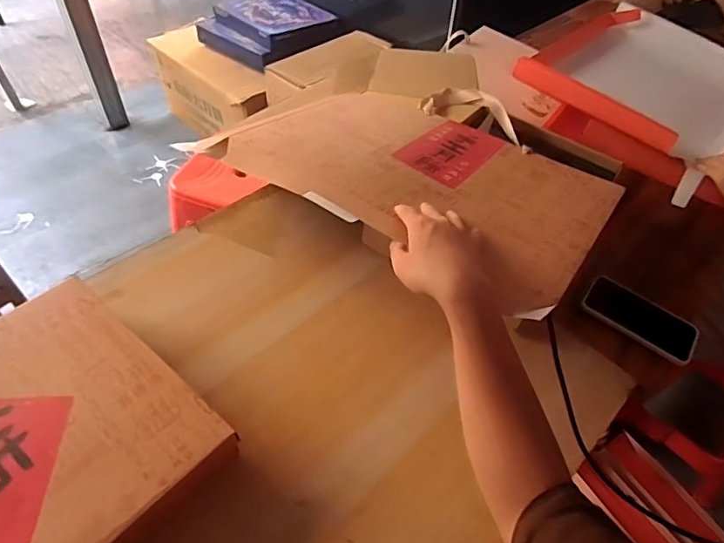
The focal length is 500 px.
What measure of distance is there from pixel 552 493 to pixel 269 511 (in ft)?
0.903

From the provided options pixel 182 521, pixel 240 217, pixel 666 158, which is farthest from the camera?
pixel 666 158

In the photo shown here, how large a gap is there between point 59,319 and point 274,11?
1.794 m

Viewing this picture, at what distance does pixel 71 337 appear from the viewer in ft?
1.779

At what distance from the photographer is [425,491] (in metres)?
0.522

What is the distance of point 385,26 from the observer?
79.48 inches

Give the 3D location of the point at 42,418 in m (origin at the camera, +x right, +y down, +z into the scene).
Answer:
(-0.303, 0.140, 0.486)

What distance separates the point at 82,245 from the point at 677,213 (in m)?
1.715

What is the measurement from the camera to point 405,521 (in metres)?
0.507

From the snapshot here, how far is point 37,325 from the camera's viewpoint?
548 millimetres

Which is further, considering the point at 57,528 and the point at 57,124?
the point at 57,124

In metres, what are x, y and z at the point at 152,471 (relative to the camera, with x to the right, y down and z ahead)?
(-0.191, 0.182, 0.462)

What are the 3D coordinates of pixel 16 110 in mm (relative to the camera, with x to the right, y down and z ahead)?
(-1473, -686, 2234)

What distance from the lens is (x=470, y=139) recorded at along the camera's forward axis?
0.795m

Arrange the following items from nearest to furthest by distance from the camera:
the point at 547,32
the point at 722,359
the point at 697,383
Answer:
1. the point at 722,359
2. the point at 697,383
3. the point at 547,32

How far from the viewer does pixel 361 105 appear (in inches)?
33.96

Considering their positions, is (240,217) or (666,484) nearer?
(240,217)

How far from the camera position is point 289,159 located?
26.61 inches

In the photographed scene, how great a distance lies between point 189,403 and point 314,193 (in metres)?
0.277

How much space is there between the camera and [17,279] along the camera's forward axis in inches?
62.89

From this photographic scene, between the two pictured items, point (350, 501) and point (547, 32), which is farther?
point (547, 32)

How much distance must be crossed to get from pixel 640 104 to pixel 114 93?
190.1 cm

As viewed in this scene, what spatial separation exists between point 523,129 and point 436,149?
222 millimetres
